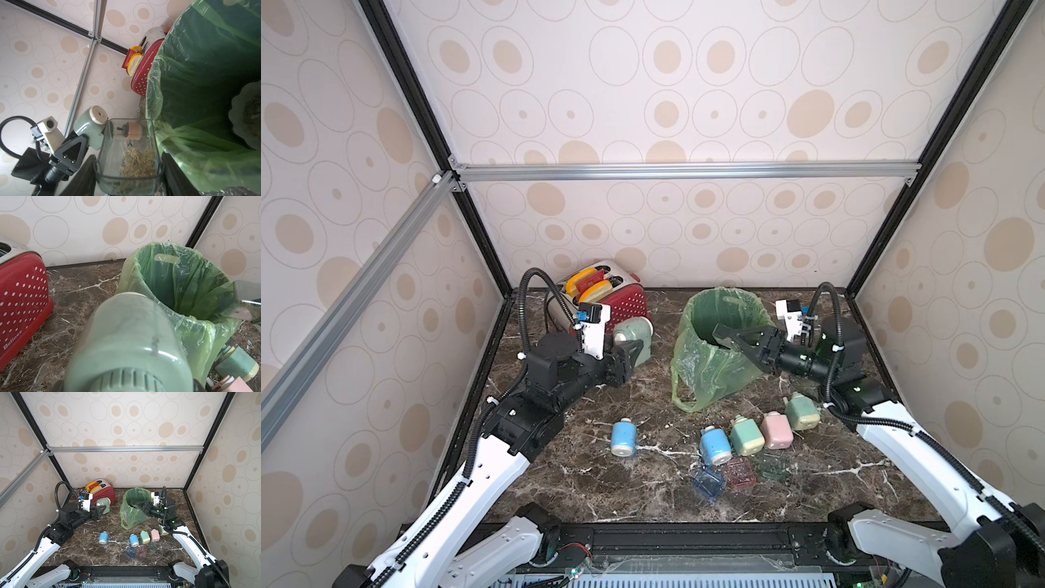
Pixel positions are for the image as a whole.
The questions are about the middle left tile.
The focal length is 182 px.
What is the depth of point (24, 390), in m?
0.350
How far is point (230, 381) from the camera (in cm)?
40.2
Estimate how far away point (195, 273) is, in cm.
39.3
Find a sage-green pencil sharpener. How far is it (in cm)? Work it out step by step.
Position in the image: (127, 349)
Opposite edges: (65, 370), (190, 370)
Apparent size = 190 − 65 = 125 px
True size ≈ 5.1 cm
Distance from the camera = focal length × true size / apparent size = 182 × 5.1 / 125 = 7.4 cm
